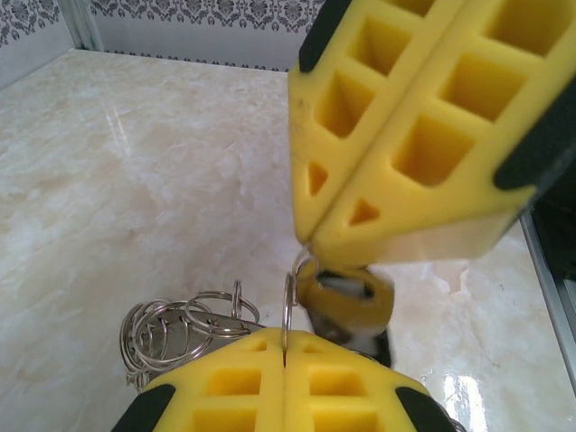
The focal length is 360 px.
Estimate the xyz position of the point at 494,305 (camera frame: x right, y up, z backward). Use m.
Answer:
(0.164, -0.072, -0.282)

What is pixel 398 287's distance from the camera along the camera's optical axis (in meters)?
0.293

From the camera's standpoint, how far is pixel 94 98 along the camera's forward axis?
51.1cm

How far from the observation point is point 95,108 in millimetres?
491

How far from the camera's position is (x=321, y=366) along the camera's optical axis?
0.072 metres

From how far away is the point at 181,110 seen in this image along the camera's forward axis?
49.0 cm

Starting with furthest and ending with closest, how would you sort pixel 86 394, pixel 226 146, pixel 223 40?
pixel 223 40, pixel 226 146, pixel 86 394

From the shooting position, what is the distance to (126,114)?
18.93 inches

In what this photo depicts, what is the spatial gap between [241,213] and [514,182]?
1.013ft

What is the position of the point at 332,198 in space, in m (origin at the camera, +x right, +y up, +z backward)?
(0.008, 0.003, -0.068)

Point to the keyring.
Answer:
(179, 329)

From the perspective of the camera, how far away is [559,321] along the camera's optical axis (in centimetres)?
27.4

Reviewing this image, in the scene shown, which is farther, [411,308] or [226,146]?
[226,146]

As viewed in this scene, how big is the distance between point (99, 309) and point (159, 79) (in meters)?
0.410

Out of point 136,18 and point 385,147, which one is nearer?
point 385,147

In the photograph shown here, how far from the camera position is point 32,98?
50.7 cm

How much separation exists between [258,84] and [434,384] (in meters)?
0.468

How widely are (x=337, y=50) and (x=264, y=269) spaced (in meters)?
0.249
